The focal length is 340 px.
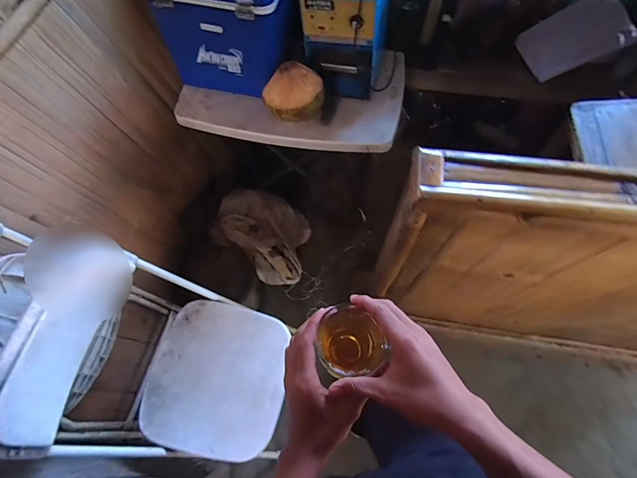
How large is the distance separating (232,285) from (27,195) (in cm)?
65.2

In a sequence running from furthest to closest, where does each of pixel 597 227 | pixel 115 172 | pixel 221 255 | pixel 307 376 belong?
pixel 221 255 → pixel 115 172 → pixel 597 227 → pixel 307 376

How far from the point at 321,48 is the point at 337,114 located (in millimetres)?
203

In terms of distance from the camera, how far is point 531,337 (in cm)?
129.9

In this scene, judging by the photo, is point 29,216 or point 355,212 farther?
point 355,212

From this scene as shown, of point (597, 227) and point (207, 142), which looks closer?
point (597, 227)

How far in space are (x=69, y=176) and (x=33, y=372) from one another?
1.798 feet

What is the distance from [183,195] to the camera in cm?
138.6

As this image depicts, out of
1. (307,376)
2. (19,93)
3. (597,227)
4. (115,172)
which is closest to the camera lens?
(307,376)

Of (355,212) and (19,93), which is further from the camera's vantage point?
(355,212)

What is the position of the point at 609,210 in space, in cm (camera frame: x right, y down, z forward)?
(45.3, -4.4, 52.8)

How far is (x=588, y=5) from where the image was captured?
127.4 centimetres

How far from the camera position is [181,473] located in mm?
1025

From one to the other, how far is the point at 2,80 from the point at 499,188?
1130 millimetres

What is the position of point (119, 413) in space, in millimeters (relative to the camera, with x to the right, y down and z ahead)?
(-655, 573, 1116)

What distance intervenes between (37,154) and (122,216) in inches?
11.18

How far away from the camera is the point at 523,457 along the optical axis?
311mm

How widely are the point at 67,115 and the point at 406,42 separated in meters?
1.123

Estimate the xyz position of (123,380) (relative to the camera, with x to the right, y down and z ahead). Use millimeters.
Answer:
(-657, 478, 1145)

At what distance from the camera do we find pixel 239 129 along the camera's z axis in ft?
3.740

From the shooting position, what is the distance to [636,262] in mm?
690

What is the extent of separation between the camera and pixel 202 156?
146.8 centimetres

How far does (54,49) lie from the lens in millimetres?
916
